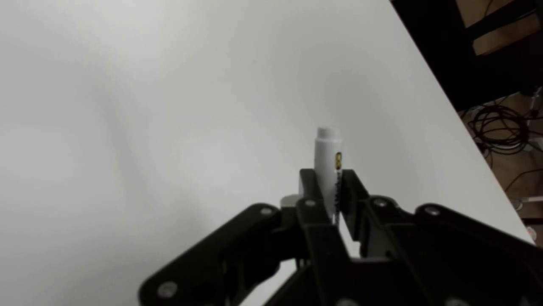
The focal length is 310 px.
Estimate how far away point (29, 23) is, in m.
0.276
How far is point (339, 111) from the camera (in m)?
0.393
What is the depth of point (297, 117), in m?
0.367
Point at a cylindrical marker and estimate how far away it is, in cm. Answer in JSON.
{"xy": [328, 140], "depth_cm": 15.9}
